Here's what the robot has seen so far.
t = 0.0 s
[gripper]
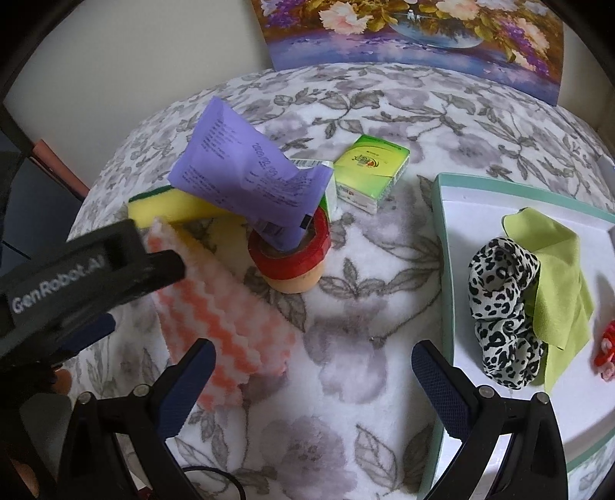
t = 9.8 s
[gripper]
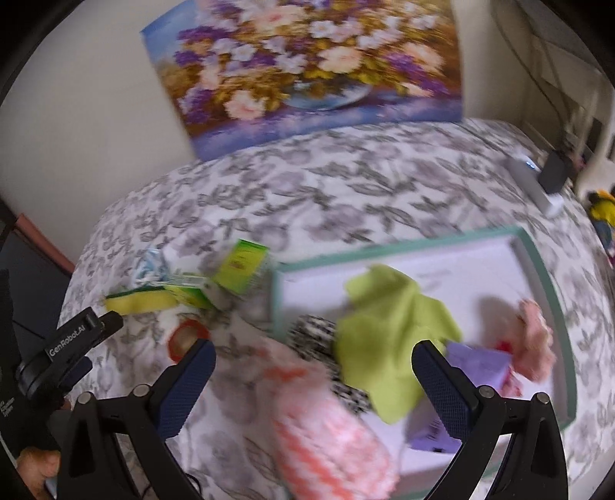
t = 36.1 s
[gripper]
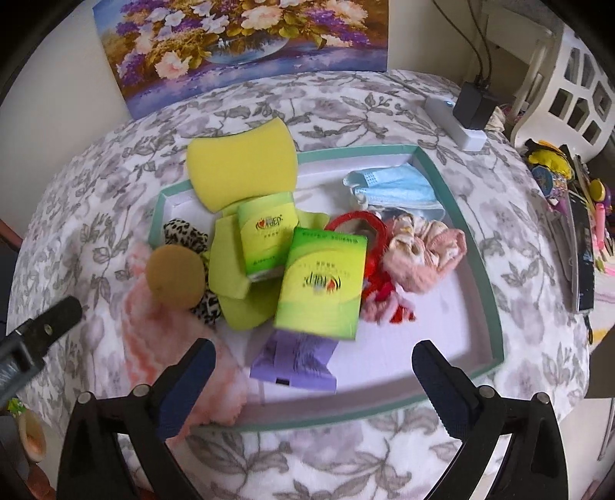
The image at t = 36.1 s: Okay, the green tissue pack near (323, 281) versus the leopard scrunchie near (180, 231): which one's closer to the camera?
The green tissue pack.
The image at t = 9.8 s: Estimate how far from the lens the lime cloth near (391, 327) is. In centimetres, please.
17.0 centimetres.
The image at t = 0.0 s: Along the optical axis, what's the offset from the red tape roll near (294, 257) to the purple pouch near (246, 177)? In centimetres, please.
-2.8 centimetres.
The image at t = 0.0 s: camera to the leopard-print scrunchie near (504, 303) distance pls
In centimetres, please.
9.2 centimetres.
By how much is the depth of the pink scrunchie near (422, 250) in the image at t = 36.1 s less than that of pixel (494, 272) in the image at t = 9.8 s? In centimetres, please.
4.9 centimetres.
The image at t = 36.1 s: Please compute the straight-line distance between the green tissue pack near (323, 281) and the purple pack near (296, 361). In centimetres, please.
5.6 centimetres.
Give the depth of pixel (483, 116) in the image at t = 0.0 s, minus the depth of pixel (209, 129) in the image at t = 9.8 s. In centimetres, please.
-21.8 centimetres.
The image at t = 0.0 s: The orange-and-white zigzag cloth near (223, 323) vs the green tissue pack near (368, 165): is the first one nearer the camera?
Yep.
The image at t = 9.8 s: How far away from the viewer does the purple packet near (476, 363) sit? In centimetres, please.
14.6 centimetres.
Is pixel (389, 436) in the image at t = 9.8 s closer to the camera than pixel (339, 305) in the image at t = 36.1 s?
Nope.
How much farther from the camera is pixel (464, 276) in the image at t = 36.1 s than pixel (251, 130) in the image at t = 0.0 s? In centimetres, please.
7.3 centimetres.
